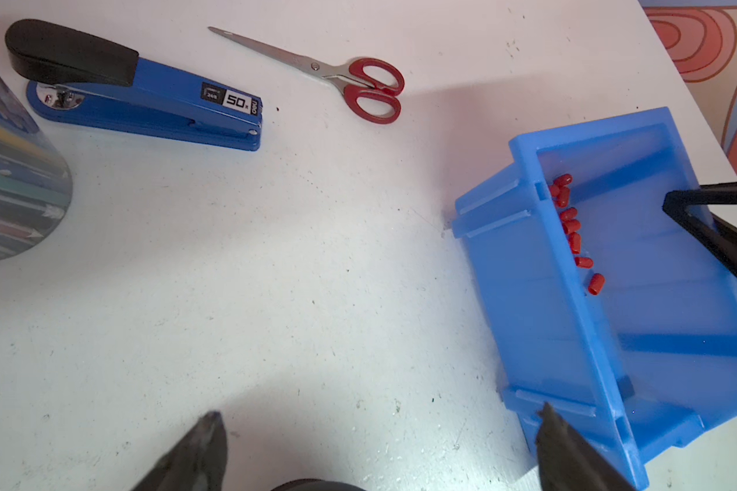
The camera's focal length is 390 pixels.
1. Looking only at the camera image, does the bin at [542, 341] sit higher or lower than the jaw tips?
In the camera image, the bin at [542, 341] appears higher than the jaw tips.
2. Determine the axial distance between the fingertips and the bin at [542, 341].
That'd be 15 cm.
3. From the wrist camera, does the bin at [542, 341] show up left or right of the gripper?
Looks like right.
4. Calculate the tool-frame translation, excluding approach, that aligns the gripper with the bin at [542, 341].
You'd move 12 cm right and 11 cm down.
